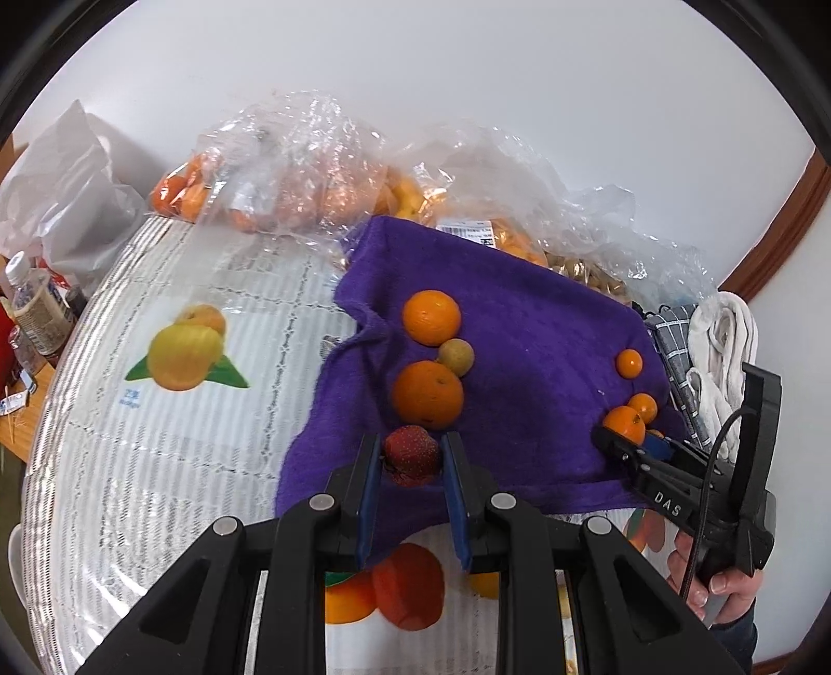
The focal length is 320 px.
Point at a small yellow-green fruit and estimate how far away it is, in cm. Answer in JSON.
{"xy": [456, 358], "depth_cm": 20.3}
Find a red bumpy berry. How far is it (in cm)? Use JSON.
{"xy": [411, 453], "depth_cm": 11.5}
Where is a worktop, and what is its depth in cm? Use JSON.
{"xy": [155, 446], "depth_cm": 13.2}
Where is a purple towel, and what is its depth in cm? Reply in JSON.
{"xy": [529, 332], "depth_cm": 27.0}
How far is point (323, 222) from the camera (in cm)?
23.1
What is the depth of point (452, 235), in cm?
25.5
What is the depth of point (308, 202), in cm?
22.4
